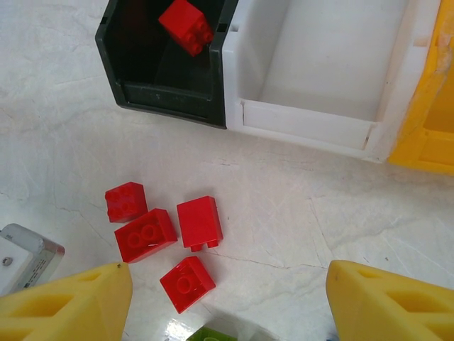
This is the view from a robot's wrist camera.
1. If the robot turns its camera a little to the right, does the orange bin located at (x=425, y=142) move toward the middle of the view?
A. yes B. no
A
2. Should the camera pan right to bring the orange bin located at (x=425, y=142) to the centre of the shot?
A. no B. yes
B
